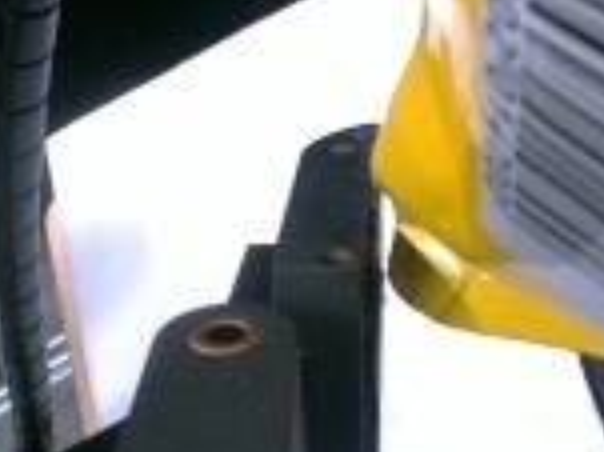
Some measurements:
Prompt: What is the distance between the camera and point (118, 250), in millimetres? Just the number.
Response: 328

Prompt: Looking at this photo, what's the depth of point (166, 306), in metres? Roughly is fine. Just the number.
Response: 0.30

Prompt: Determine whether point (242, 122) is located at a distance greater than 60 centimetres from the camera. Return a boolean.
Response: False

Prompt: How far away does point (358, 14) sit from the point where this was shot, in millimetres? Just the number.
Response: 364

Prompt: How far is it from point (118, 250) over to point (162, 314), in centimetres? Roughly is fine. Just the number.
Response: 4

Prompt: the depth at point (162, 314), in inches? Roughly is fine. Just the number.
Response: 12

